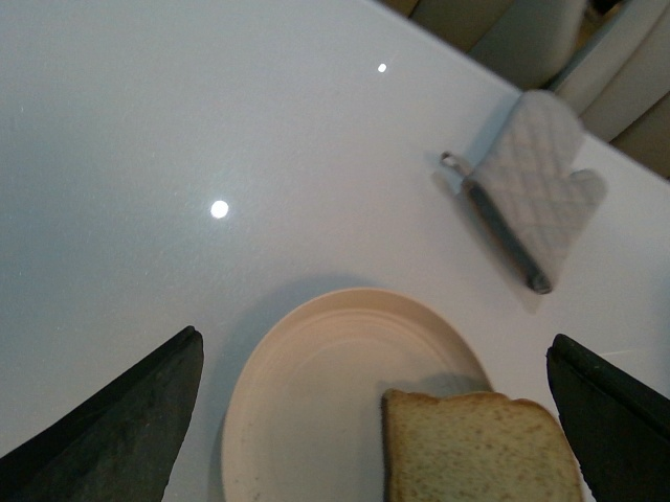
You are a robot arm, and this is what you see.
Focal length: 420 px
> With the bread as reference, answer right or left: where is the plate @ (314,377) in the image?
left
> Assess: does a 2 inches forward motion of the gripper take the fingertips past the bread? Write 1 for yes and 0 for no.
0
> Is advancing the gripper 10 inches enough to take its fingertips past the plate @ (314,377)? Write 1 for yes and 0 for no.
1
